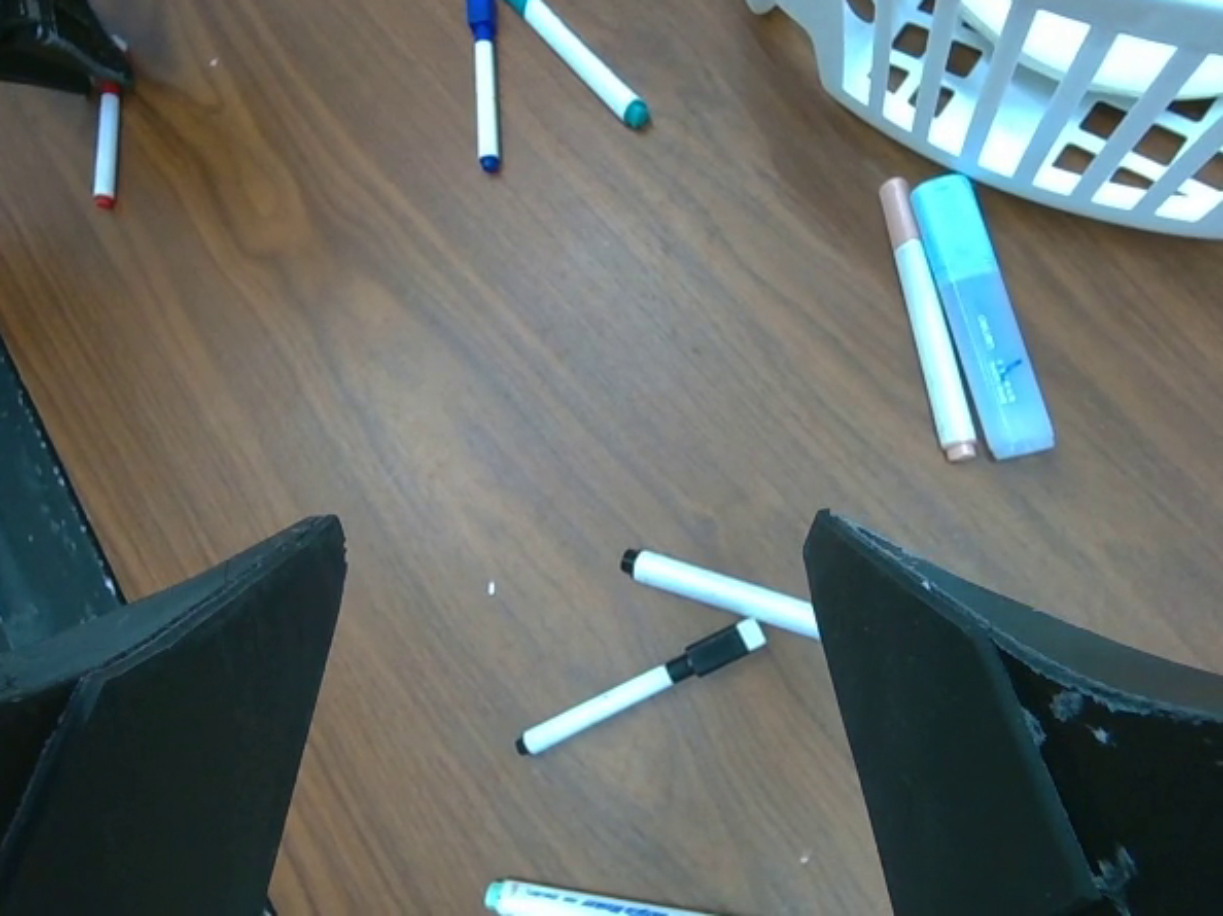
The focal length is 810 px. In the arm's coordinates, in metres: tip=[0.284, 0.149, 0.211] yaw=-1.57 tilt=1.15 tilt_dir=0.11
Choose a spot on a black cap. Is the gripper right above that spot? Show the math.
Black cap: pixel (719, 651)
Spot straight below the gripper: (690, 595)
Error right in the image ≈ 0.011 m
Error up in the image ≈ -0.022 m
Image right, in the arm's axes = (cos(yaw), sin(yaw)) = (cos(-1.57), sin(-1.57)) = (0.001, -1.000)
Image up, in the arm's axes = (-sin(yaw), cos(yaw)) = (1.000, 0.001)
Move = error right · image right + error up · image up = 0.011 · (0.001, -1.000) + (-0.022) · (1.000, 0.001) = (-0.022, -0.011) m
Target = tip + move = (0.284, 0.149) + (-0.022, -0.011) = (0.262, 0.138) m
Length of the move = √((-0.022)² + (-0.011)²) = 0.025 m
Lined up (within 0.02 m)? 0.025 ≥ 0.02, so no
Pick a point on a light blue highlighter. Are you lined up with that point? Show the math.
Light blue highlighter: pixel (987, 330)
Spot straight below the gripper: (690, 595)
Error right in the image ≈ 0.121 m
Error up in the image ≈ 0.099 m
Image right, in the arm's axes = (cos(yaw), sin(yaw)) = (cos(-1.57), sin(-1.57)) = (0.001, -1.000)
Image up, in the arm's axes = (-sin(yaw), cos(yaw)) = (1.000, 0.001)
Move = error right · image right + error up · image up = 0.121 · (0.001, -1.000) + 0.099 · (1.000, 0.001) = (0.099, -0.121) m
Target = tip + move = (0.284, 0.149) + (0.099, -0.121) = (0.383, 0.028) m
Length of the move = √(0.099² + (-0.121)²) = 0.156 m
Lined up (within 0.02 m)? 0.156 ≥ 0.02, so no
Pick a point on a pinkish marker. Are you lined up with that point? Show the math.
Pinkish marker: pixel (925, 309)
Spot straight below the gripper: (690, 595)
Error right in the image ≈ 0.101 m
Error up in the image ≈ 0.112 m
Image right, in the arm's axes = (cos(yaw), sin(yaw)) = (cos(-1.57), sin(-1.57)) = (0.001, -1.000)
Image up, in the arm's axes = (-sin(yaw), cos(yaw)) = (1.000, 0.001)
Move = error right · image right + error up · image up = 0.101 · (0.001, -1.000) + 0.112 · (1.000, 0.001) = (0.112, -0.101) m
Target = tip + move = (0.284, 0.149) + (0.112, -0.101) = (0.396, 0.048) m
Length of the move = √(0.112² + (-0.101)²) = 0.151 m
Lined up (within 0.02 m)? 0.151 ≥ 0.02, so no
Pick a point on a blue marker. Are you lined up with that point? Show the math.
Blue marker: pixel (486, 103)
Spot straight below the gripper: (690, 595)
Error right in the image ≈ -0.092 m
Error up in the image ≈ 0.243 m
Image right, in the arm's axes = (cos(yaw), sin(yaw)) = (cos(-1.57), sin(-1.57)) = (0.001, -1.000)
Image up, in the arm's axes = (-sin(yaw), cos(yaw)) = (1.000, 0.001)
Move = error right · image right + error up · image up = -0.092 · (0.001, -1.000) + 0.243 · (1.000, 0.001) = (0.243, 0.092) m
Target = tip + move = (0.284, 0.149) + (0.243, 0.092) = (0.527, 0.241) m
Length of the move = √(0.243² + 0.092²) = 0.260 m
Lined up (within 0.02 m)? 0.260 ≥ 0.02, so no
